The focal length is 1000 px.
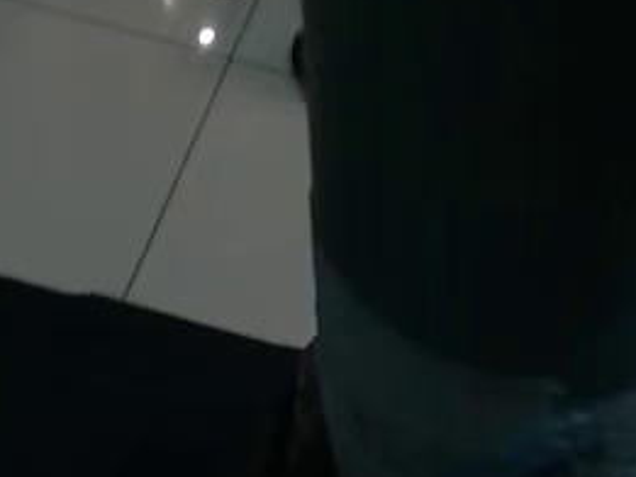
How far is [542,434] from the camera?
5.7 cm

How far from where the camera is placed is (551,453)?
5.7 cm

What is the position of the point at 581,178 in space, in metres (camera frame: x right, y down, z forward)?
(0.015, -0.004, 0.057)

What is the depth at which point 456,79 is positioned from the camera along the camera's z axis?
5.6 centimetres

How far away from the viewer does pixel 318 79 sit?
64 mm

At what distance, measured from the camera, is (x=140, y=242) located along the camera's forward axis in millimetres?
1017

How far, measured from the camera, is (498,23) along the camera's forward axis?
5.2 cm

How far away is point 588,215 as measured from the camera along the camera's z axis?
2.32 inches

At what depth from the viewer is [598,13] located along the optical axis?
0.165 ft

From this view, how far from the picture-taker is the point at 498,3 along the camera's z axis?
52 mm
